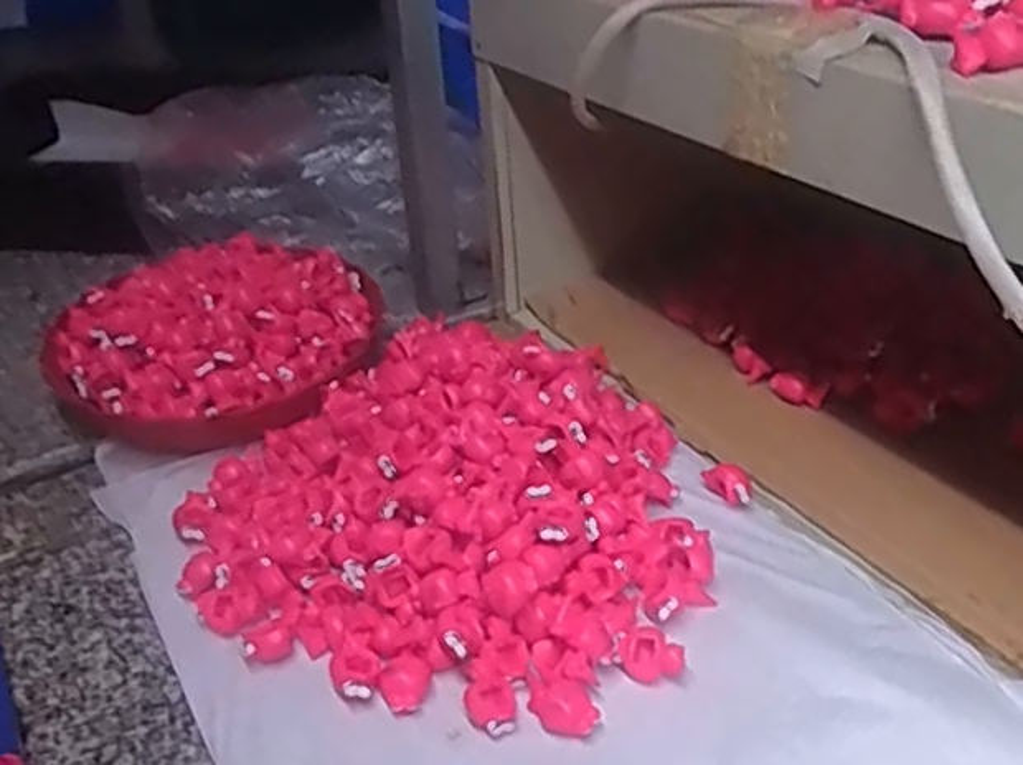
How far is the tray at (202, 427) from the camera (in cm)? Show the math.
Edges: (42, 375), (383, 319)
Real size ≈ 27.4 cm
Apparent size = √((383 - 42)² + (375 - 319)²) = 346 px
Focal length ≈ 990 px
Distance = focal length × real size / apparent size = 990 × 27.4 / 346 = 78.4 cm
